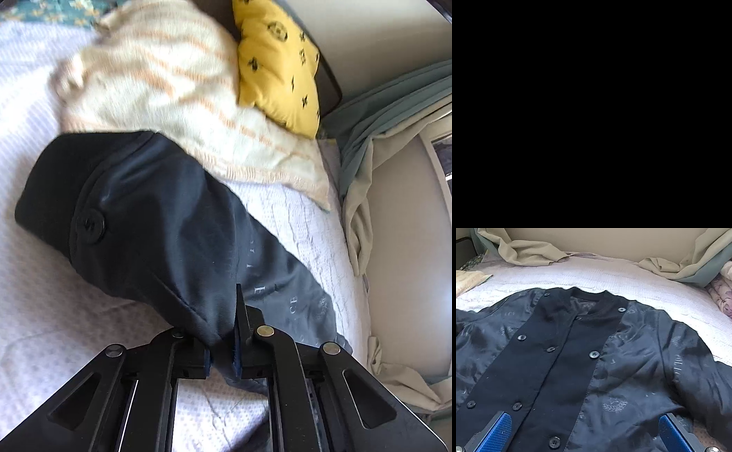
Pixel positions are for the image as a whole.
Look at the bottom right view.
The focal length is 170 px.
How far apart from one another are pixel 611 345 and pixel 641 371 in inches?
3.26

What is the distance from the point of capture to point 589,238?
823 millimetres

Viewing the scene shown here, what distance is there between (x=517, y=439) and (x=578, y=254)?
35.43 inches

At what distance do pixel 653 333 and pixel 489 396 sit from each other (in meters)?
0.301

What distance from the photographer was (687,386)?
8.22 inches

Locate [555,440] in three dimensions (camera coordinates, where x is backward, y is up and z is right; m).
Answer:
(-0.181, -0.120, -0.045)

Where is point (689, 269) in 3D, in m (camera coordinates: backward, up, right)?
(-0.624, 0.309, 0.402)

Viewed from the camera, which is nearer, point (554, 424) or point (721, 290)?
point (554, 424)

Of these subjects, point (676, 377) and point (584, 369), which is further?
point (584, 369)

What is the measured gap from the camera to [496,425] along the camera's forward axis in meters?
0.084

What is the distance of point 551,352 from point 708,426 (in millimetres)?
282

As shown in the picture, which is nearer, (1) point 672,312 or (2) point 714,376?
(2) point 714,376

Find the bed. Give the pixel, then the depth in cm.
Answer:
(727, 340), 38.6 cm

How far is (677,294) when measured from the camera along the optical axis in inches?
22.65

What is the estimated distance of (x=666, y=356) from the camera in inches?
10.13

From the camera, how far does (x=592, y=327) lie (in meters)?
0.366

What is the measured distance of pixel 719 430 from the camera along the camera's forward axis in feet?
0.551

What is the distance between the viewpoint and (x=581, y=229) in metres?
0.796
